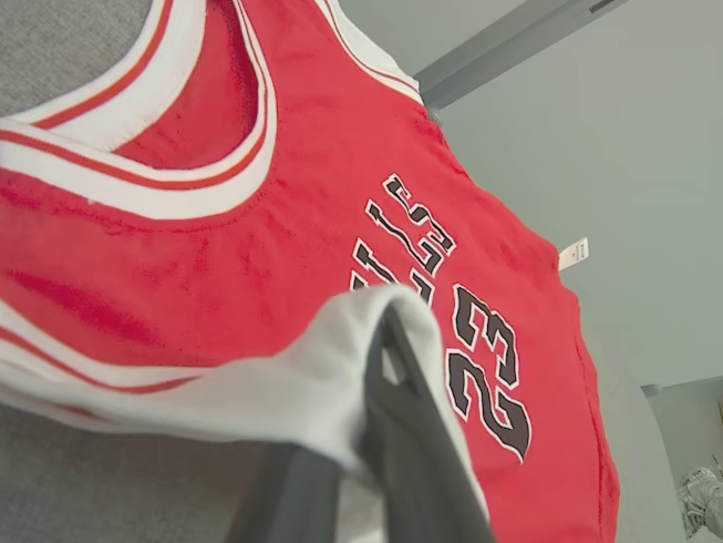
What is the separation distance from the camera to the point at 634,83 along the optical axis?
709 millimetres

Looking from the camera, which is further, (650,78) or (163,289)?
(650,78)

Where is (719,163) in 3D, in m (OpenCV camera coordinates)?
(0.515, -0.156, 0.788)

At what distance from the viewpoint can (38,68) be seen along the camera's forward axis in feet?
0.568

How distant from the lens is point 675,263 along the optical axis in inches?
37.67

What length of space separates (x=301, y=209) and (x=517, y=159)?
0.650m

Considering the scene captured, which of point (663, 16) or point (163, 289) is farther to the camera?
point (663, 16)

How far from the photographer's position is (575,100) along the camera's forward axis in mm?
738

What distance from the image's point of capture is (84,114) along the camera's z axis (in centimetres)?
17.7

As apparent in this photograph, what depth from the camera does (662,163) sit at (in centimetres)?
79.9

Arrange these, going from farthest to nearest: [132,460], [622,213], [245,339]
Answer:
[622,213] → [245,339] → [132,460]

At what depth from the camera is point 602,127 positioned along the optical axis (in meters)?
0.766

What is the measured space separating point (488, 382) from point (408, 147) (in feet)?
0.507

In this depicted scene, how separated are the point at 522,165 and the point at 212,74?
2.240 feet

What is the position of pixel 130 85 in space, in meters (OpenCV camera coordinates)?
(-0.085, -0.068, 0.196)

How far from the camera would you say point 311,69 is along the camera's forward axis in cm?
29.1

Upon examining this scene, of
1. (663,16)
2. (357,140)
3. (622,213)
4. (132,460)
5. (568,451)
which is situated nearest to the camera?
(132,460)

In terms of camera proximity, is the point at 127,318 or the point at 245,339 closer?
the point at 127,318

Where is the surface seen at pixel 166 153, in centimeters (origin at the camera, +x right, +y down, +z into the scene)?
(-7.1, -4.3, 19.6)

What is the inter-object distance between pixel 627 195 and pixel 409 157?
643 mm

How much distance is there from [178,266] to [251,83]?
0.102 meters

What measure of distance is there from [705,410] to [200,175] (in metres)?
3.667

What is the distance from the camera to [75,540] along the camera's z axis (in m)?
0.139
